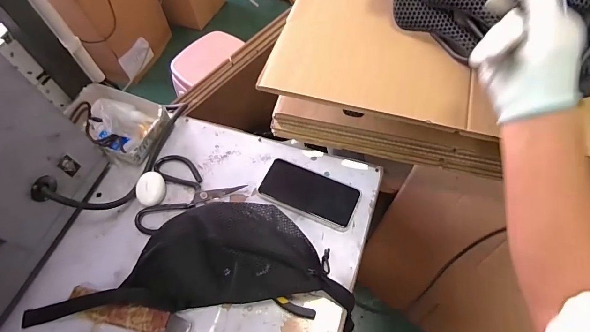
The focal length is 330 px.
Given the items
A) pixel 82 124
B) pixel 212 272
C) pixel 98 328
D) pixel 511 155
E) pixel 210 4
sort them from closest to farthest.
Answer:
1. pixel 511 155
2. pixel 212 272
3. pixel 98 328
4. pixel 82 124
5. pixel 210 4

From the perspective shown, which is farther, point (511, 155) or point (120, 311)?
point (120, 311)

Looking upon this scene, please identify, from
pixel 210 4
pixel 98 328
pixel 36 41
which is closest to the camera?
pixel 98 328

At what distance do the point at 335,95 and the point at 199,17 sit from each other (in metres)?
1.69

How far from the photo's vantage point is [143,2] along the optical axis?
5.465 feet

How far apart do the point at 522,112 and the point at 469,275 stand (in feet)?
2.73

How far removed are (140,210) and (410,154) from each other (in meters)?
0.46

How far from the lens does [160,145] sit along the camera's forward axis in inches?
24.41

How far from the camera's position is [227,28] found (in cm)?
212.5

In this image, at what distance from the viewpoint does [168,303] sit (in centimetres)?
47.2

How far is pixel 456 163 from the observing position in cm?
53.3

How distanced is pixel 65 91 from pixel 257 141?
1.289 ft

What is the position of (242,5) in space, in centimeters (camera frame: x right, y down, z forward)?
(-33.1, -102.1, 212.5)

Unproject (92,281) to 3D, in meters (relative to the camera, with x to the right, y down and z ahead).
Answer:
(-0.320, 0.182, 0.518)

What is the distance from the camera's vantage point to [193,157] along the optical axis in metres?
0.60

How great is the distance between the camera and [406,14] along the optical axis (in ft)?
1.71

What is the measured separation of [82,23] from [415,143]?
1.53 metres

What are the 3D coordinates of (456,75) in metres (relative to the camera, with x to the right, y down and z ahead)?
(0.234, -0.130, 0.483)

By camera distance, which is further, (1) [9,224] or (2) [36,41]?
(2) [36,41]

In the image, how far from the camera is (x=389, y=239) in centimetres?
106.9

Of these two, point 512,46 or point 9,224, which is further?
point 9,224

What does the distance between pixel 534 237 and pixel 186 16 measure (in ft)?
6.33

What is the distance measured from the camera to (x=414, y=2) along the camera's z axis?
51.1 centimetres
